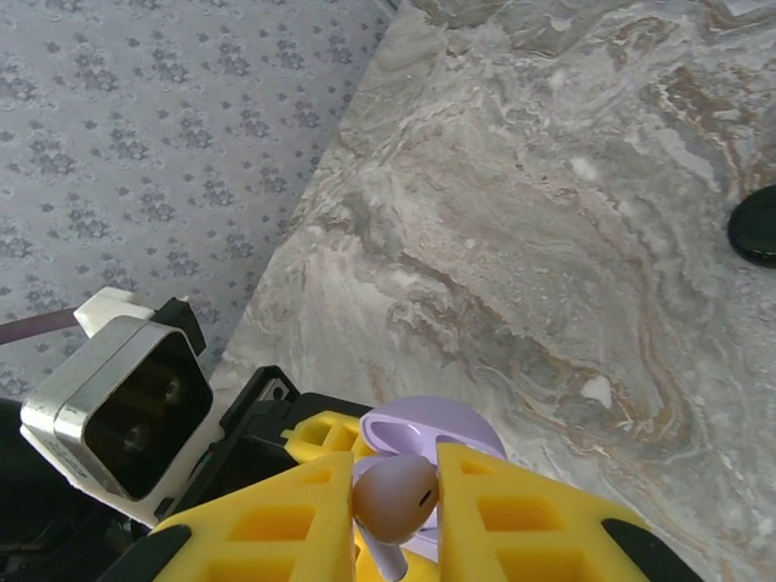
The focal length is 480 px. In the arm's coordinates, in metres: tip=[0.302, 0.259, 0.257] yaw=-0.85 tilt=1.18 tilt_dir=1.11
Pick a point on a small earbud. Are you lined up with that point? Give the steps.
Small earbud: pixel (397, 491)
Spot straight below the gripper: (712, 546)
Gap right in the picture ~ 0.008 m, after correcting for the viewing angle (in raw pixels, the point is left of the landing spot)
Gap up in the picture ~ -0.006 m, after correcting for the viewing angle (in raw pixels, the point is above the landing spot)
Picture right, in the arm's axes = (cos(yaw), sin(yaw)) = (cos(-0.85), sin(-0.85)) = (0.660, -0.751)
Picture up, in the arm's axes = (-sin(yaw), cos(yaw)) = (0.751, 0.660)
Move = gap right * picture right + gap up * picture up = 0.008 * (0.660, -0.751) + (-0.006) * (0.751, 0.660) = (0.001, -0.010) m
Goal = tip + move = (0.302, 0.259) + (0.001, -0.010) = (0.303, 0.249) m
Distance to move = sqrt(0.001**2 + (-0.010)**2) = 0.010 m
Lined up (within 0.02 m)? 0.010 < 0.02, so yes
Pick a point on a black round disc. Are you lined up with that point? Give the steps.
Black round disc: pixel (753, 218)
Spot straight below the gripper: (712, 546)
Gap right in the picture ~ 0.082 m
Gap up in the picture ~ 0.156 m
Picture right, in the arm's axes = (cos(yaw), sin(yaw)) = (cos(-0.85), sin(-0.85)) = (0.660, -0.751)
Picture up, in the arm's axes = (-sin(yaw), cos(yaw)) = (0.751, 0.660)
Move = gap right * picture right + gap up * picture up = 0.082 * (0.660, -0.751) + 0.156 * (0.751, 0.660) = (0.171, 0.041) m
Goal = tip + move = (0.302, 0.259) + (0.171, 0.041) = (0.473, 0.300) m
Distance to move = sqrt(0.171**2 + 0.041**2) = 0.176 m
Lined up (within 0.02 m)? 0.176 >= 0.02, so no
